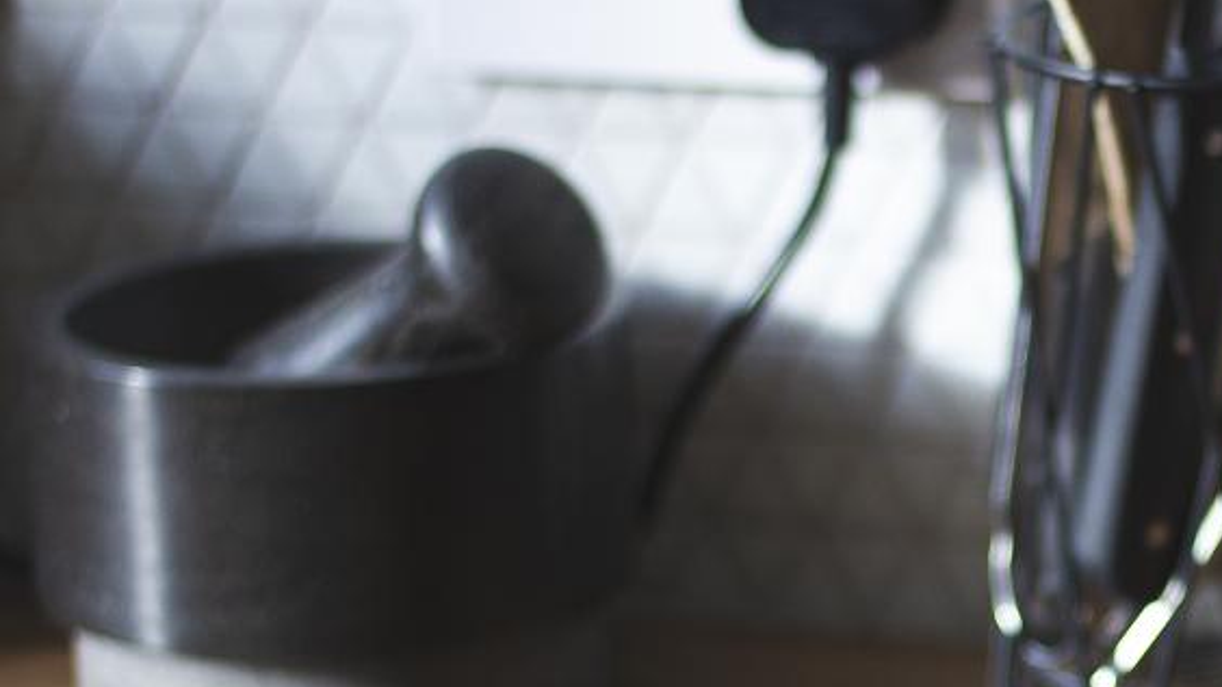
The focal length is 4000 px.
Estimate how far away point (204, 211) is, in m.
1.029
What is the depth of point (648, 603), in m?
1.028
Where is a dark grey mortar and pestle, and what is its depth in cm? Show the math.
Position in the image: (345, 486)
Opposite edges: (81, 668), (618, 300)
Apparent span = √((618 - 81)² + (668 - 300)²) = 651 px
True span ≈ 14.6 cm
Distance from the camera = focal length · true span / apparent span = 4000 · 14.6 / 651 = 89.7 cm
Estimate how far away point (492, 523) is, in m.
0.898
